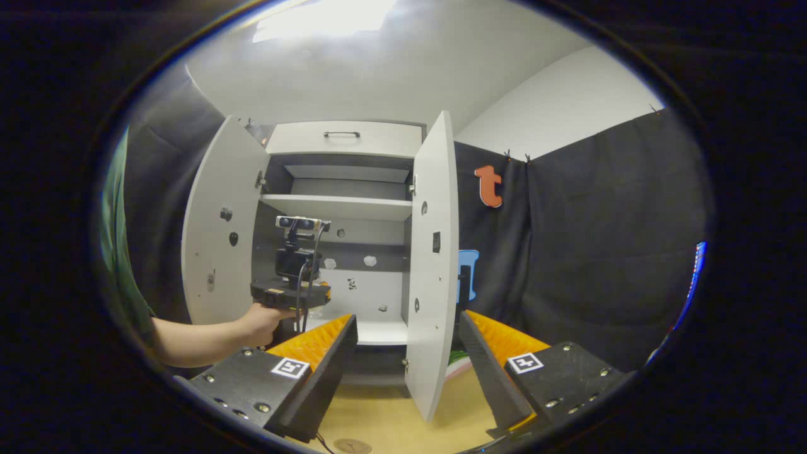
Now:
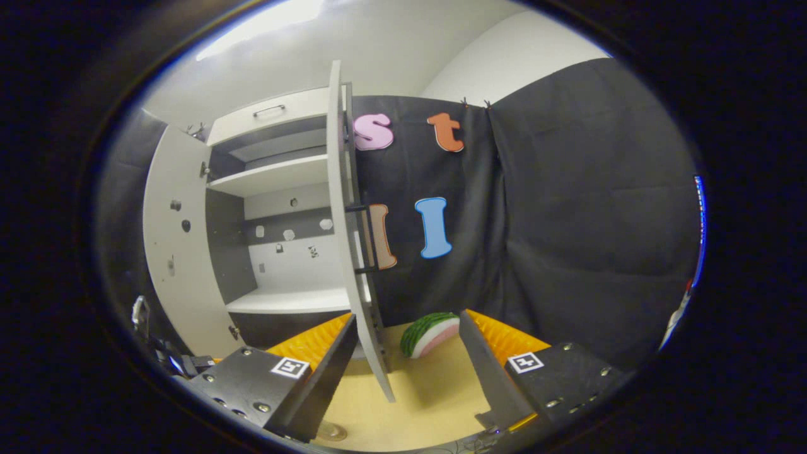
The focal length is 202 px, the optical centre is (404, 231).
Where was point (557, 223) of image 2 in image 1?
[572, 281]
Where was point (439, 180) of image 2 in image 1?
[477, 232]
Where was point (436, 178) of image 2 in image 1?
[475, 230]
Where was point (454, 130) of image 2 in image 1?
[496, 184]
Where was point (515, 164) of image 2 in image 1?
[544, 224]
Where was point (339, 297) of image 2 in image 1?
[374, 333]
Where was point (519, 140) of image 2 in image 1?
[551, 202]
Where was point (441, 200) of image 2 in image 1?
[475, 253]
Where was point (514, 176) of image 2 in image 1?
[541, 235]
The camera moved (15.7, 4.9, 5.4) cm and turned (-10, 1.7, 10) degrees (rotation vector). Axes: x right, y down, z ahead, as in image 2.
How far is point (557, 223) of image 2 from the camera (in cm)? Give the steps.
Same point in image 1: (572, 281)
Lens distortion: too large to triangulate
Depth ≈ 73.5 cm
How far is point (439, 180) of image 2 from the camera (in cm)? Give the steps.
Same point in image 1: (477, 232)
Lens distortion: too large to triangulate
Depth ≈ 92.5 cm
